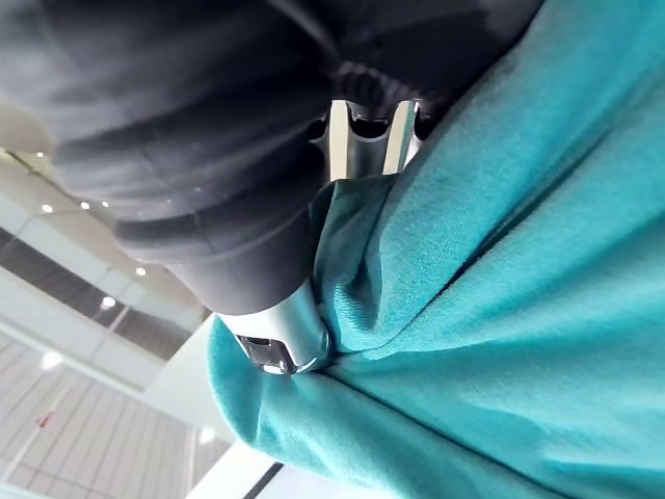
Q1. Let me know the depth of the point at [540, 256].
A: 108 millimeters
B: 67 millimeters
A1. B

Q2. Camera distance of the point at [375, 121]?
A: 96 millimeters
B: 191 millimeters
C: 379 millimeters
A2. A

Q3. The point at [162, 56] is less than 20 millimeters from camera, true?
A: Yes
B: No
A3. B

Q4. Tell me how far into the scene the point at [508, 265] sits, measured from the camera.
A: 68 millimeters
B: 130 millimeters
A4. A

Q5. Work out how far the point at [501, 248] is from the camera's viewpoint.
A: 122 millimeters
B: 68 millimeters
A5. B

